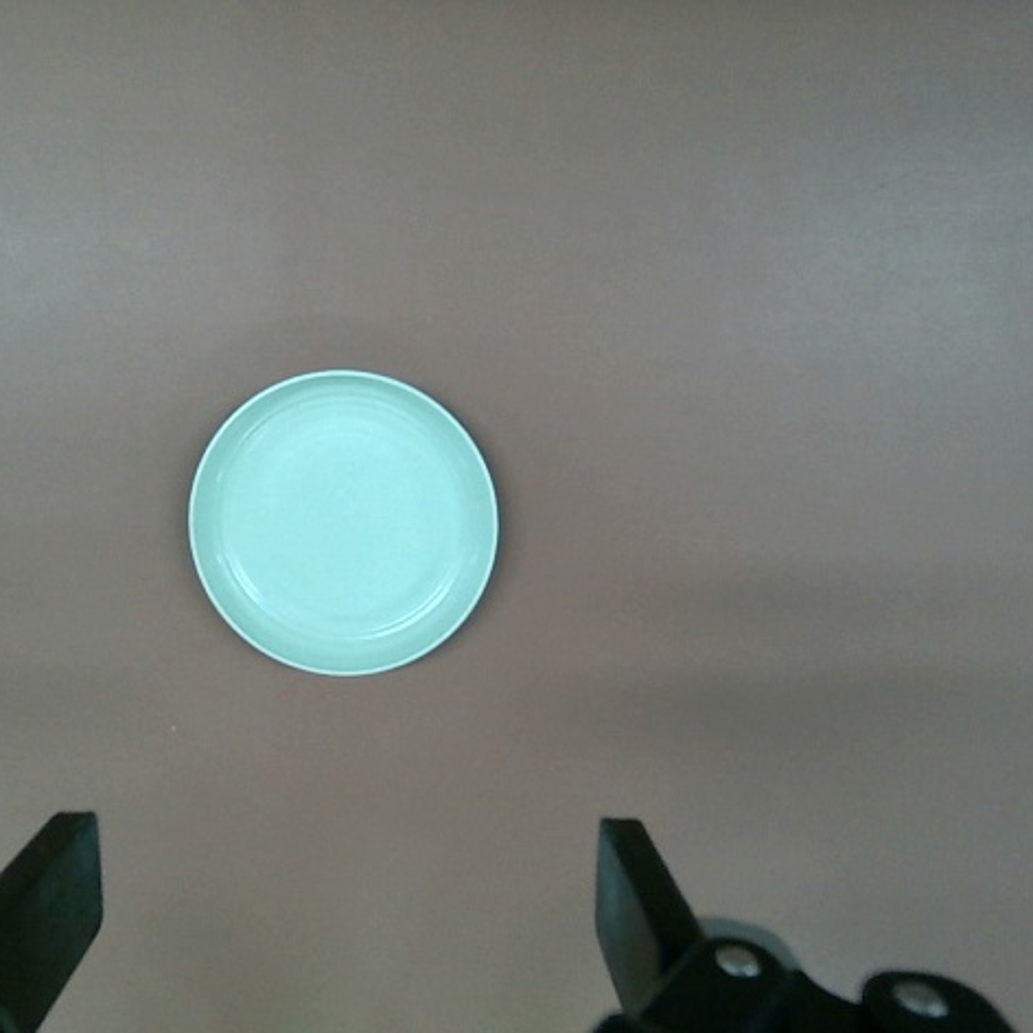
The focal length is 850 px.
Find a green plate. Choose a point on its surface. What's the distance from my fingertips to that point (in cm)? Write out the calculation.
Where the fingertips would meet: at (356, 837), depth ≈ 16.4 cm
Green plate: at (342, 508), depth ≈ 56.3 cm
Ahead = object depth - fingertip depth = 56.3 - 16.4 = 39.9 cm
Right of the fingertips ≈ -3.6 cm
Down from the fingertips ≈ -7.3 cm
Total distance = √(ahead² + right² + down²) = √(39.9² + (-3.6)² + (-7.3)²) = 40.7 cm
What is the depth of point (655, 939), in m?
0.114
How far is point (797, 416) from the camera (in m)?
0.552
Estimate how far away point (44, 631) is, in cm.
58.7
